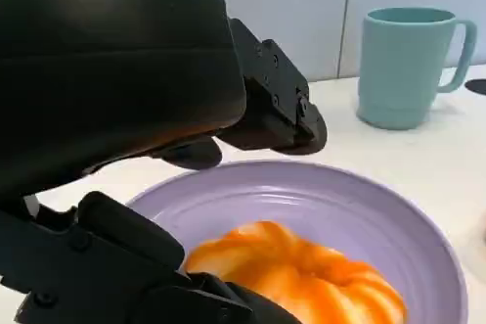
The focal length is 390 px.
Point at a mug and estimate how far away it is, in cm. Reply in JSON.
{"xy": [406, 41], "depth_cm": 30.0}
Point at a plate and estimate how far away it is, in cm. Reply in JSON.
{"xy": [334, 208], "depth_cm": 25.4}
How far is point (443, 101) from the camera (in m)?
0.410
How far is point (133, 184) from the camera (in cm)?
31.7
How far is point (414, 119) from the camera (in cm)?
35.5
